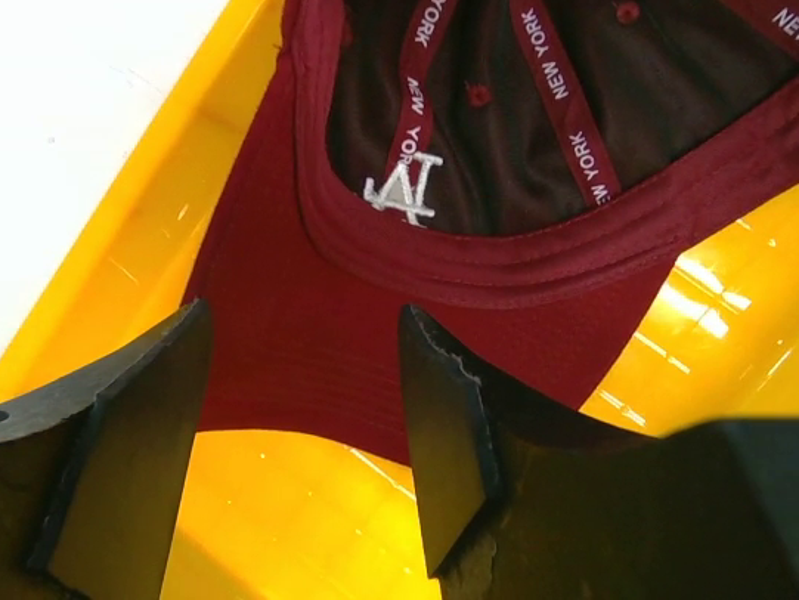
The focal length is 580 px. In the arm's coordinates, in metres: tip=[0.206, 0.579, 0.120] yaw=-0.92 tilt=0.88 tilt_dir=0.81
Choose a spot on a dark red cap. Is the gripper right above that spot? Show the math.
Dark red cap: at (489, 113)
Where the gripper would land: (339, 298)
Error right in the image ~ 0.053 m
Error up in the image ~ 0.069 m
Image right, in the arm's axes = (cos(yaw), sin(yaw)) = (cos(-0.92), sin(-0.92)) = (0.606, -0.796)
Image up, in the arm's axes = (-sin(yaw), cos(yaw)) = (0.796, 0.606)
Move = error right * image right + error up * image up = 0.053 * (0.606, -0.796) + 0.069 * (0.796, 0.606) = (0.087, 0.000) m
New position = tip + move = (0.206, 0.579) + (0.087, 0.000) = (0.293, 0.579) m
Length of the move = sqrt(0.087**2 + 0.000**2) = 0.087 m
Lined up (within 0.02 m)? 0.087 >= 0.02, so no
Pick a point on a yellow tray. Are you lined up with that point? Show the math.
Yellow tray: at (136, 253)
Where the gripper would land: (339, 298)
Error right in the image ~ -0.077 m
Error up in the image ~ 0.015 m
Image right, in the arm's axes = (cos(yaw), sin(yaw)) = (cos(-0.92), sin(-0.92)) = (0.606, -0.796)
Image up, in the arm's axes = (-sin(yaw), cos(yaw)) = (0.796, 0.606)
Move = error right * image right + error up * image up = -0.077 * (0.606, -0.796) + 0.015 * (0.796, 0.606) = (-0.035, 0.070) m
New position = tip + move = (0.206, 0.579) + (-0.035, 0.070) = (0.171, 0.649) m
Length of the move = sqrt((-0.035)**2 + 0.070**2) = 0.078 m
Lined up (within 0.02 m)? 0.078 >= 0.02, so no
